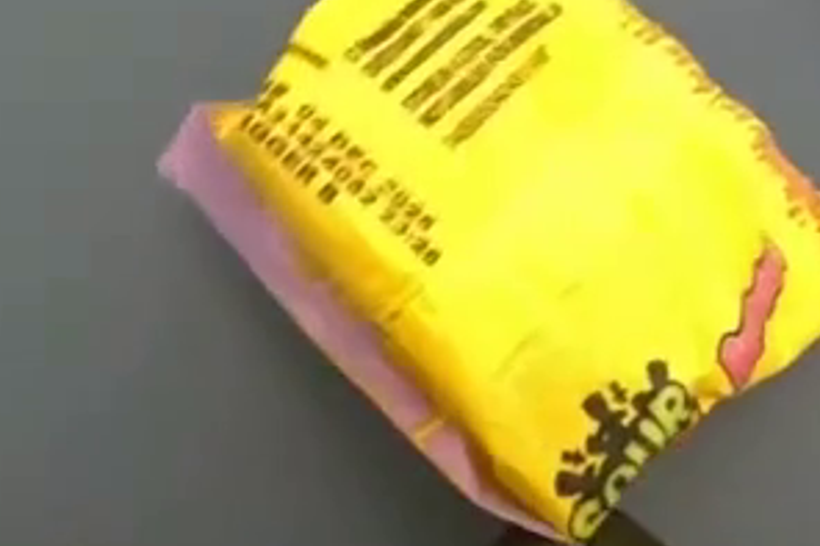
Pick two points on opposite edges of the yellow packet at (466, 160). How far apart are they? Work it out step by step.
Real size ≈ 6.1 cm
Opposite edges: (314, 8), (712, 406)
Size in the image = sqrt((712 - 314)^2 + (406 - 8)^2) = 563 px
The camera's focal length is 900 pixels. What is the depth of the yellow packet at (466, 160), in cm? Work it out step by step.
Distance = focal length * real size / size in the image = 900 * 6.1 / 563 = 9.8 cm
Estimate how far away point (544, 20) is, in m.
0.101
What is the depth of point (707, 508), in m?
0.121
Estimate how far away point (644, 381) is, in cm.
9.7
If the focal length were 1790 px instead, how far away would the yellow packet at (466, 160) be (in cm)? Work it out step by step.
Distance = focal length * real size / size in the image = 1790 * 6.1 / 563 = 19.4 cm
